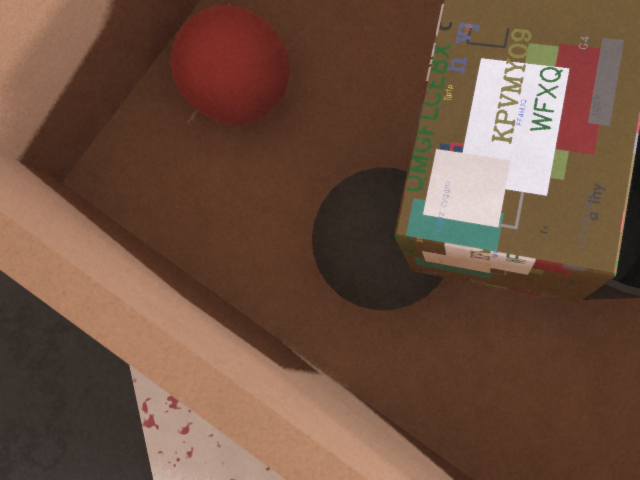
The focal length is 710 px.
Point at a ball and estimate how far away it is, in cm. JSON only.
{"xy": [367, 243], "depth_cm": 32.1}
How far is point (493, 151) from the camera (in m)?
0.226
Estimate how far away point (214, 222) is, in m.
0.391
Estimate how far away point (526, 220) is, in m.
0.220
